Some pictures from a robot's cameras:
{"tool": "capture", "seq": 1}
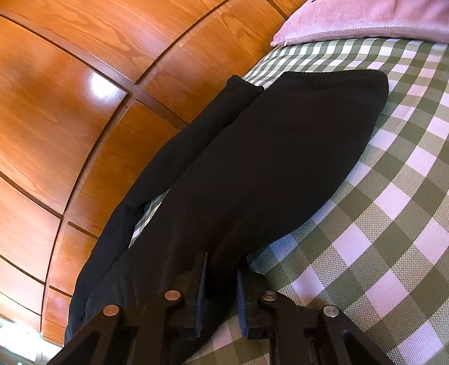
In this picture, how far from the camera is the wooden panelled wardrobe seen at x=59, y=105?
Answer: It's about 0.324 m away.
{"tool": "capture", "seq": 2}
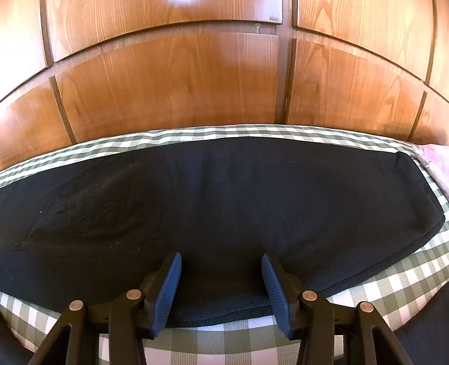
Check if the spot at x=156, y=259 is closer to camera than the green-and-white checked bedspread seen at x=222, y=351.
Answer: no
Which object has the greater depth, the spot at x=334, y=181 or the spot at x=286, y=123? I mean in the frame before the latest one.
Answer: The more distant is the spot at x=286, y=123.
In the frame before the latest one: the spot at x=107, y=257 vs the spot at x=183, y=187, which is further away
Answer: The farther one is the spot at x=107, y=257.
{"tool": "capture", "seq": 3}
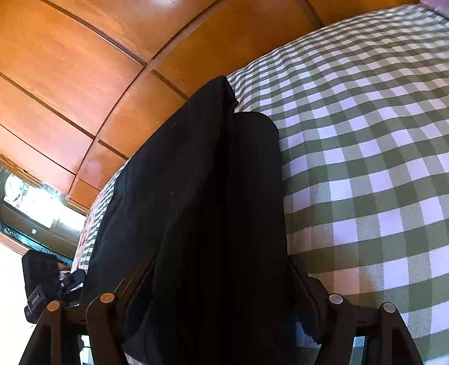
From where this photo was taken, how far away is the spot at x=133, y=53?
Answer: The depth is 0.400 m.
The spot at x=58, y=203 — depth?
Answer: Its depth is about 2.109 m.
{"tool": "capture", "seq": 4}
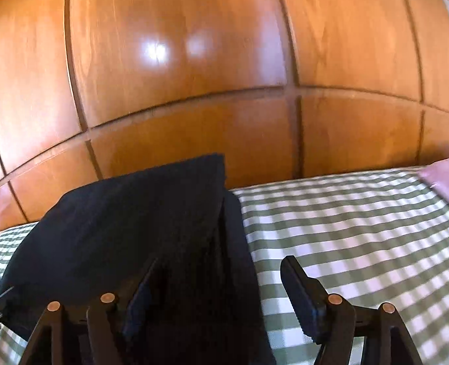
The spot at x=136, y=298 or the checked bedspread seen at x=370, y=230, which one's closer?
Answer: The nearer one is the spot at x=136, y=298.
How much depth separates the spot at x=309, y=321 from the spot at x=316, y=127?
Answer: That's about 0.275 m.
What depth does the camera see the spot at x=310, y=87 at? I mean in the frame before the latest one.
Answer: 0.186 m, roughly.
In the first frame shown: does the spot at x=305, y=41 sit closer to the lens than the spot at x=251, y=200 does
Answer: no
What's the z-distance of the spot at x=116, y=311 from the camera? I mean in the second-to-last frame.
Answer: The camera is 0.059 m from the spot at x=116, y=311.
